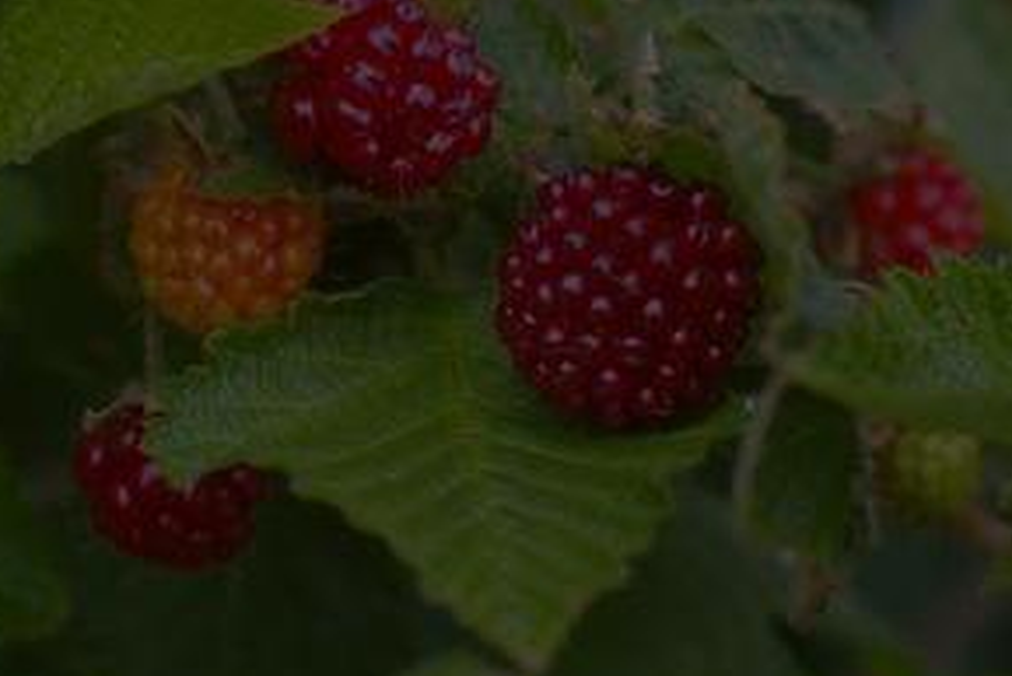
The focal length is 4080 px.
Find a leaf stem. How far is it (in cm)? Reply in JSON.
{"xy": [758, 443], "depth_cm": 28.7}
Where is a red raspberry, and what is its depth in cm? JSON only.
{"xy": [628, 295], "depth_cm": 30.1}
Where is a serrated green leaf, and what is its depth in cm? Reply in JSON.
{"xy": [432, 453], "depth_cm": 29.6}
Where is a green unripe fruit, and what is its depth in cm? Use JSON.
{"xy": [933, 474], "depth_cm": 32.6}
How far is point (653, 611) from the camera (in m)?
0.336
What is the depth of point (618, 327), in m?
0.299
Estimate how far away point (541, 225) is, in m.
0.300
